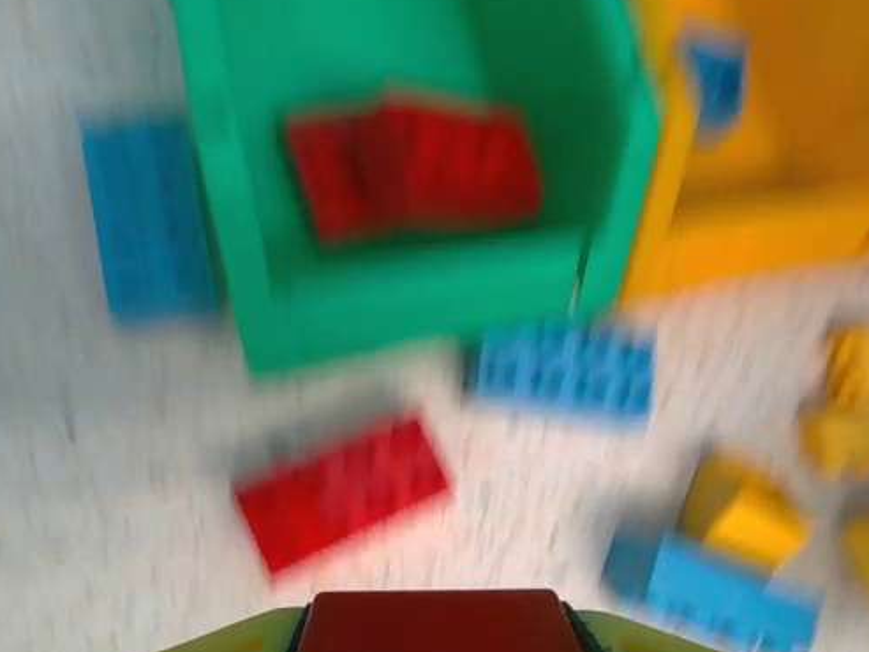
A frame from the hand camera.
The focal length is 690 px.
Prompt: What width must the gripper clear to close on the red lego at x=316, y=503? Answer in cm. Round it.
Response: It's about 3 cm across.

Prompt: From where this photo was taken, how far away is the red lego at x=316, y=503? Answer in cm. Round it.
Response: Around 21 cm.

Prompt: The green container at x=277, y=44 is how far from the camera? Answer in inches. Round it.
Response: Its depth is about 10 in.

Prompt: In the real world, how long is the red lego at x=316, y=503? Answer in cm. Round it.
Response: 6 cm end to end.

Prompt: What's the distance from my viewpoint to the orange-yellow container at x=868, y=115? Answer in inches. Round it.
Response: It's about 10 in away.

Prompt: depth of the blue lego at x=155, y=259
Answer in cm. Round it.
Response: I'd say 21 cm.

